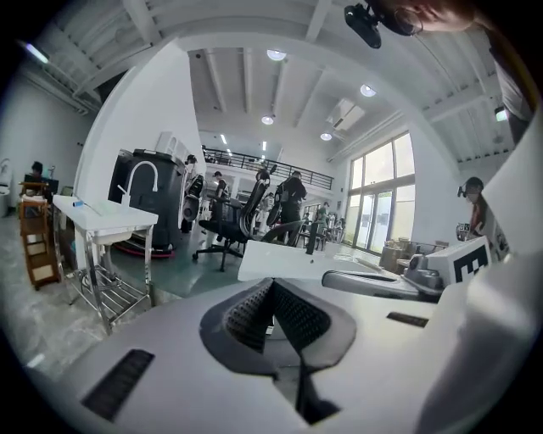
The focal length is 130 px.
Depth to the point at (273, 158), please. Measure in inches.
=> approximately 265.3 inches
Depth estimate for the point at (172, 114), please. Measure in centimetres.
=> approximately 185.3 centimetres
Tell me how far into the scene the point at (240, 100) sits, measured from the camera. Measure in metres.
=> approximately 5.066 metres
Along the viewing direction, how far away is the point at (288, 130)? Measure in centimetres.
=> approximately 616.5 centimetres
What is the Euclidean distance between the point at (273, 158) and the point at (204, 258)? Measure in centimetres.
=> approximately 662.0 centimetres
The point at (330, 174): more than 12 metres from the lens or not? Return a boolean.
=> false
